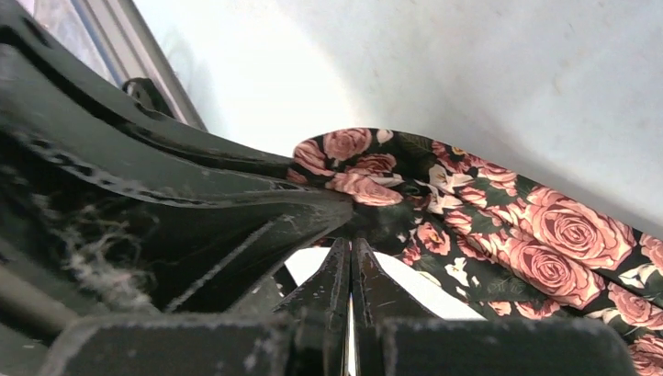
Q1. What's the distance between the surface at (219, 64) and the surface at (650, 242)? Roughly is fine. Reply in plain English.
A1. In the real scene, the surface at (219, 64) and the surface at (650, 242) are separated by 26 cm, point to point.

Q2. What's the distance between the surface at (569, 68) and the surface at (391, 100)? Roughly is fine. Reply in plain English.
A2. In the real scene, the surface at (569, 68) and the surface at (391, 100) are separated by 8 cm, point to point.

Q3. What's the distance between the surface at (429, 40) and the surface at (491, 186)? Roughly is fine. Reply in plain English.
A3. In the real scene, the surface at (429, 40) and the surface at (491, 186) are separated by 7 cm, point to point.

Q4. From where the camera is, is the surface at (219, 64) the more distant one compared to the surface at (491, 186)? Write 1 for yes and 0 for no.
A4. 1

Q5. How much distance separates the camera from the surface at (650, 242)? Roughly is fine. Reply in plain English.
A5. The distance from the camera to the surface at (650, 242) is 13 cm.

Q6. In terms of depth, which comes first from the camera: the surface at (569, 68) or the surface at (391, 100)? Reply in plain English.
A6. Between the surface at (569, 68) and the surface at (391, 100), the one closer to the camera is the surface at (569, 68).

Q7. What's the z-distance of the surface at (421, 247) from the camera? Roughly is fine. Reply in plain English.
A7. Relative to the camera, the surface at (421, 247) sits at a depth of 18 cm.

